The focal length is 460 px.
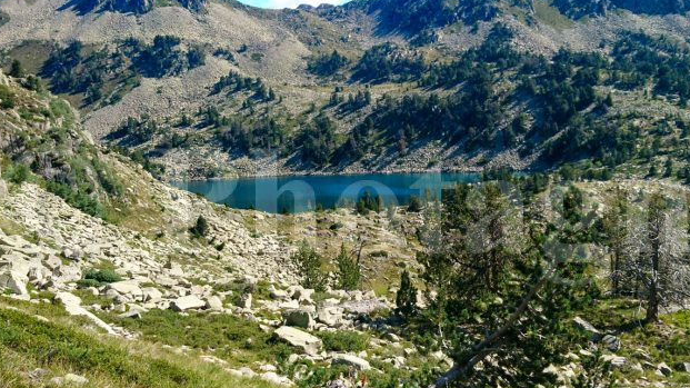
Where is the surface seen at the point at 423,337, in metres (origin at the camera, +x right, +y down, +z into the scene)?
(1.97, 3.50, 10.99)

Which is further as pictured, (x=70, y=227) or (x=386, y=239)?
(x=386, y=239)

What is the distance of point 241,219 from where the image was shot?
171 ft

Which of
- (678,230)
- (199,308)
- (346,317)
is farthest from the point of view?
(678,230)

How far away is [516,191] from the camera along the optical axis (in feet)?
199

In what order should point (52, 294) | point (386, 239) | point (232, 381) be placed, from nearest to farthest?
point (232, 381) → point (52, 294) → point (386, 239)

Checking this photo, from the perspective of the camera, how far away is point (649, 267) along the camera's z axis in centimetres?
2965

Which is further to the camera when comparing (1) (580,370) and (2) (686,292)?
(2) (686,292)

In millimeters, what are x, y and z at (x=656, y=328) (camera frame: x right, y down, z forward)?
(20321, 8808, 27374)

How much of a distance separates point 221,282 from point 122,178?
67.6ft

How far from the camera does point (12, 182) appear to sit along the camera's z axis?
29.9 metres

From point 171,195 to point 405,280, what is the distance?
96.6 feet

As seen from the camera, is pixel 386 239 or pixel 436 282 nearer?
pixel 436 282

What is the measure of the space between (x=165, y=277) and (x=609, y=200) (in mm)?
64802

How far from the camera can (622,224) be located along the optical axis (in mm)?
31337

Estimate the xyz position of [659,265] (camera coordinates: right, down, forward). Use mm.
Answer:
(21711, 4935, 28983)

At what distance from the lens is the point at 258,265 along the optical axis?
37.7m

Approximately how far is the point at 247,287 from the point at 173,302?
5.72 metres

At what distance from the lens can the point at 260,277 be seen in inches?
1282

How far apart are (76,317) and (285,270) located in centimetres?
2425

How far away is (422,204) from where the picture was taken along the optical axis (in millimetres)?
77995

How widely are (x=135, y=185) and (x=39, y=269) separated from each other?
86.6 ft

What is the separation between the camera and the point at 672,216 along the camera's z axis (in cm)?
3256
